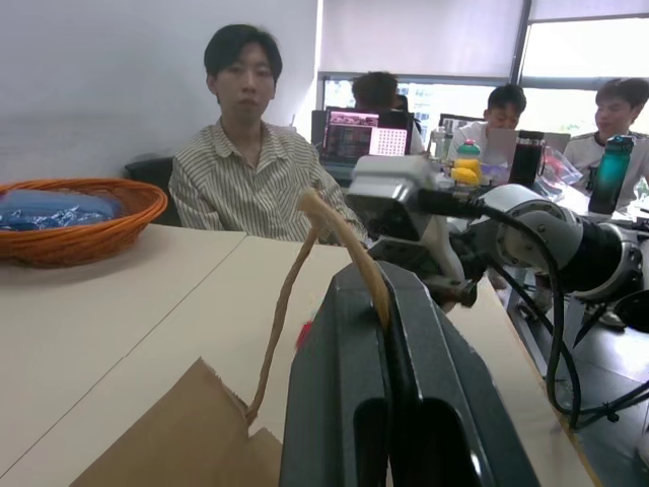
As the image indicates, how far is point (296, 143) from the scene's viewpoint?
103.2cm

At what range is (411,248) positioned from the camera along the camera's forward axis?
0.271 metres

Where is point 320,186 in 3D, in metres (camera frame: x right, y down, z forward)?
(-0.007, -0.153, 1.027)

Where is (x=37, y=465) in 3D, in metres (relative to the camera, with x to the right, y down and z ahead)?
(-0.204, 0.156, 0.285)

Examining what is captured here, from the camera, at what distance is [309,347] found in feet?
0.230

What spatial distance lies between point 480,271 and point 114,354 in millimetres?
362

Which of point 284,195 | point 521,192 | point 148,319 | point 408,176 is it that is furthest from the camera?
point 284,195

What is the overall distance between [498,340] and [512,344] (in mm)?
16

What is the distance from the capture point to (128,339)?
43.5 cm

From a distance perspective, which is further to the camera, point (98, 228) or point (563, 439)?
point (98, 228)

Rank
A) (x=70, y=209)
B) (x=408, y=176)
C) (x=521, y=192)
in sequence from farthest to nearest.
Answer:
(x=70, y=209)
(x=521, y=192)
(x=408, y=176)

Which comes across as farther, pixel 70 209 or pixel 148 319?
pixel 70 209

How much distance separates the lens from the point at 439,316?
0.070 meters

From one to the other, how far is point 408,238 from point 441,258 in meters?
0.036

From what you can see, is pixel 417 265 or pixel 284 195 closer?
pixel 417 265

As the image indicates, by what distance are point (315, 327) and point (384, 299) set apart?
14 mm

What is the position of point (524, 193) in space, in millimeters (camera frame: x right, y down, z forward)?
(160, -42, 317)

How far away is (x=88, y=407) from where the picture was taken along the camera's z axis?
34.0cm

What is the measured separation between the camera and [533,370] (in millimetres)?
420

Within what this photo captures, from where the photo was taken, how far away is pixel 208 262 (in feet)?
2.077

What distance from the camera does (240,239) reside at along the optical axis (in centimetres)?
81.4

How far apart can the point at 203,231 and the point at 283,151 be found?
0.960 feet

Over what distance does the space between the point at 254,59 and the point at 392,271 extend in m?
0.924
